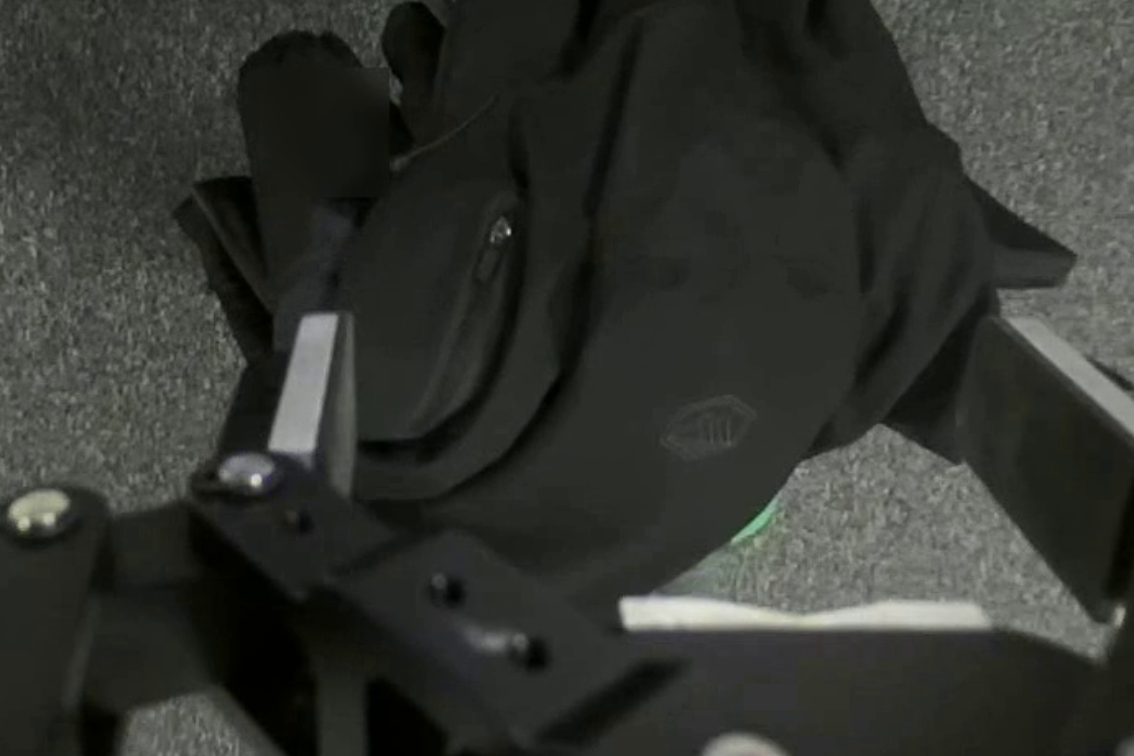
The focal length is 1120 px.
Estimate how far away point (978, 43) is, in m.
1.46
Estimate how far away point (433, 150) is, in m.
0.61
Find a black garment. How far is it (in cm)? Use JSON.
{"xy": [663, 286], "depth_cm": 55.8}
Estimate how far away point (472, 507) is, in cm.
66.9
